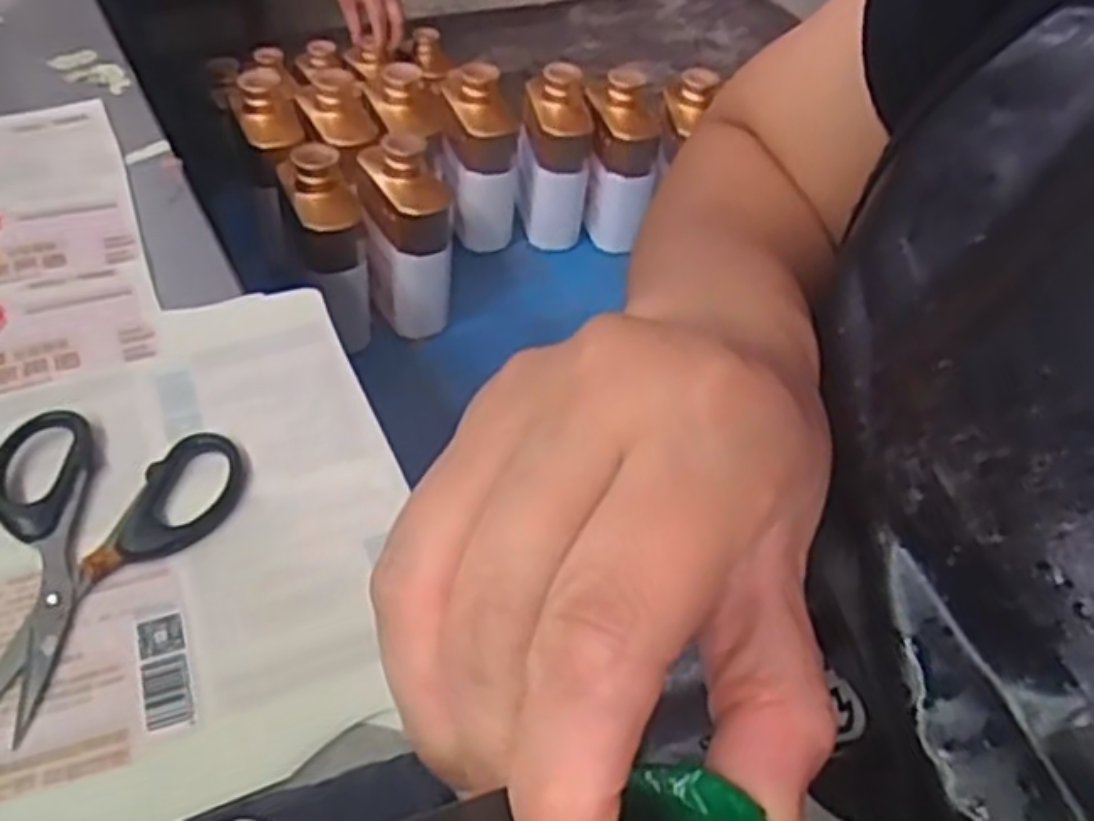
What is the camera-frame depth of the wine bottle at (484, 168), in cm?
105.6
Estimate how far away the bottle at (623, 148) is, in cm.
107.5
